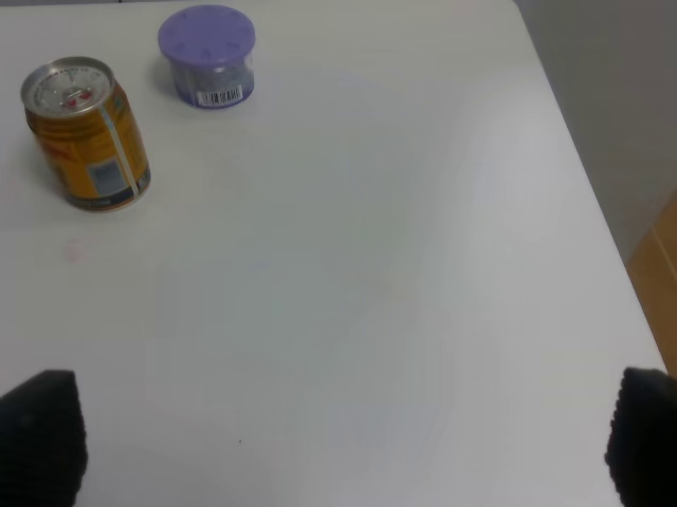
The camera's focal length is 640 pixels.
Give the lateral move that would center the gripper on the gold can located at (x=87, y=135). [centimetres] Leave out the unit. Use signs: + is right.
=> -16.4
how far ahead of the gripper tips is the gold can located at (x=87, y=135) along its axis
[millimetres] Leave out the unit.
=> 315
